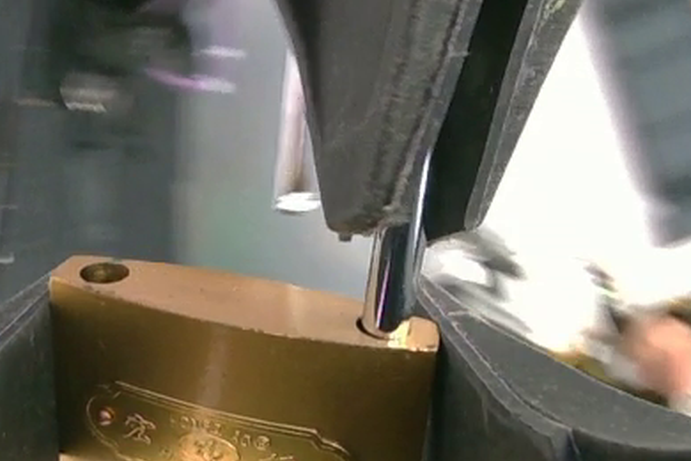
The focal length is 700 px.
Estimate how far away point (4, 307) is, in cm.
12.0
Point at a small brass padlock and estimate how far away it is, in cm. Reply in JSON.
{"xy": [241, 431], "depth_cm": 11.0}
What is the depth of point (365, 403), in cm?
10.5
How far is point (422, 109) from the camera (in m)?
0.087
